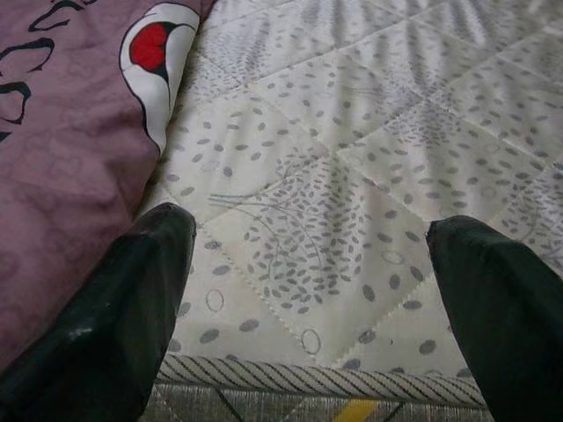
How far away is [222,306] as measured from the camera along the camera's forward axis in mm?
169

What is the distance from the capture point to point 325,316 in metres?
0.17

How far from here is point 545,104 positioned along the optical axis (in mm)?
278

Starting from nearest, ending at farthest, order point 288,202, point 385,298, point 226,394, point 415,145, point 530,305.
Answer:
point 530,305, point 226,394, point 385,298, point 288,202, point 415,145

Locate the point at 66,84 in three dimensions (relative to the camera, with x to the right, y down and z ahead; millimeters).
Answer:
(-137, -79, 229)

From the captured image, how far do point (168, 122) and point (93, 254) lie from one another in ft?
0.41

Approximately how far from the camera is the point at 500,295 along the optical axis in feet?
0.22

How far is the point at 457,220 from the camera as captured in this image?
0.306 feet

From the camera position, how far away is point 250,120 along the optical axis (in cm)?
25.6

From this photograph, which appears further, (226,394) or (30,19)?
(30,19)

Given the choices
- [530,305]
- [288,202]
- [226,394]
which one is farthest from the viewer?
[288,202]

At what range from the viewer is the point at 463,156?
24.1 centimetres

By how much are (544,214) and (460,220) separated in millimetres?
160

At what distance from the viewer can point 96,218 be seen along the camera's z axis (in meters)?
0.17

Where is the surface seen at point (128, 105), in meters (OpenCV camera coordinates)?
(-0.091, -0.062, 0.214)

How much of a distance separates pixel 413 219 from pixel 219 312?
0.391 ft

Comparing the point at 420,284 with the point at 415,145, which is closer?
the point at 420,284

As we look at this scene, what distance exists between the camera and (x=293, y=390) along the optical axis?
5.87 inches

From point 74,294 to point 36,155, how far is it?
0.529ft

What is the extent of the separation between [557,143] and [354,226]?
16.9cm

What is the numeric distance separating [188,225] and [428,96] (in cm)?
25.1

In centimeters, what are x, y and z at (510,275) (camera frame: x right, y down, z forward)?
(4.3, 1.3, 6.7)

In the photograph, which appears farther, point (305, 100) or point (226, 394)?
point (305, 100)
